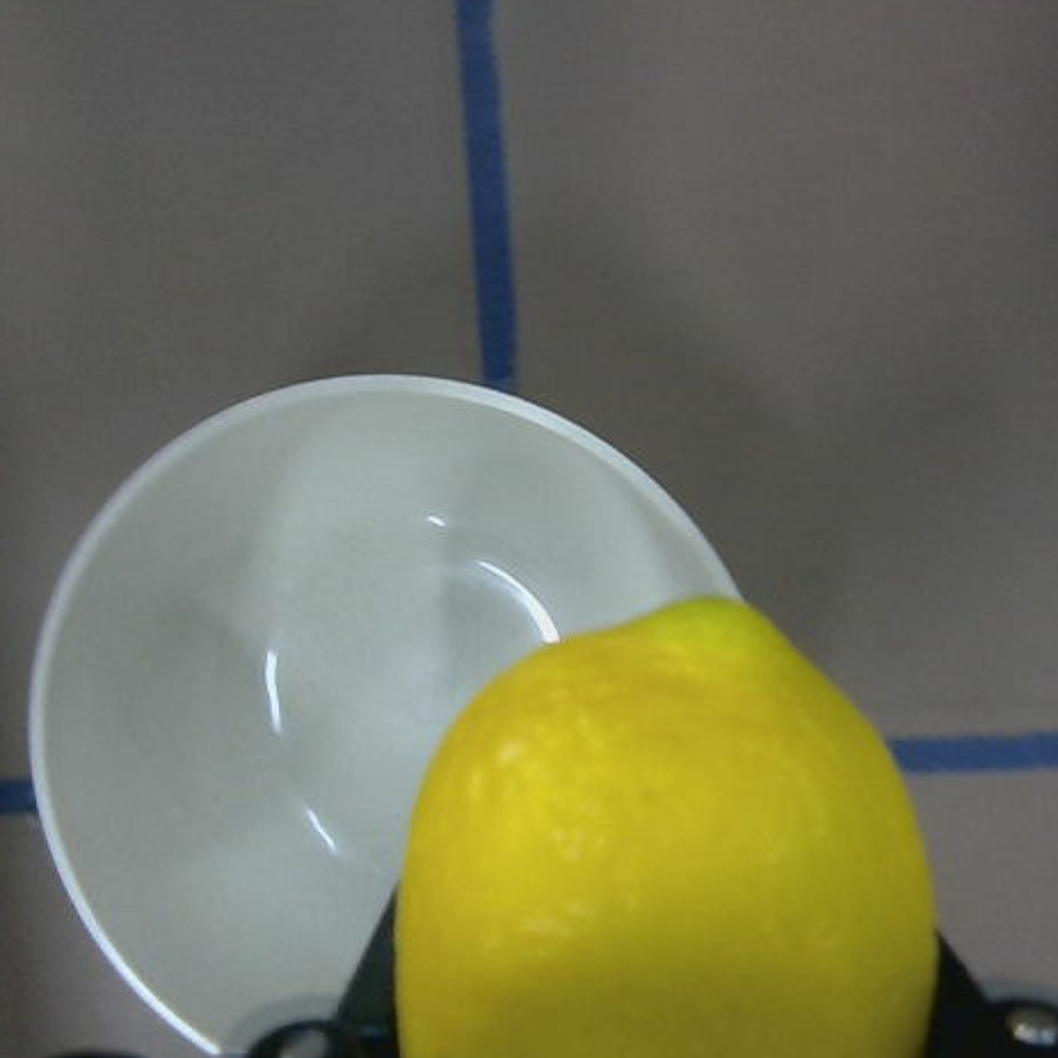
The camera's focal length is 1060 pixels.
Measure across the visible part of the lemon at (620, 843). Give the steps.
Real size ≈ 6.1 cm
Edge pixels: (410, 843), (922, 843)
Apparent size = 922 - 410 = 512 px
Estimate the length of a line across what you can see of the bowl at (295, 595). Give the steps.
Real size ≈ 14.4 cm
Edge pixels: (76, 905), (550, 413)
Apparent size = √((550 - 76)² + (905 - 413)²) = 683 px
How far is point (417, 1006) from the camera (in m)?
0.116
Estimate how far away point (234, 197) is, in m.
0.276
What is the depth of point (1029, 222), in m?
0.265
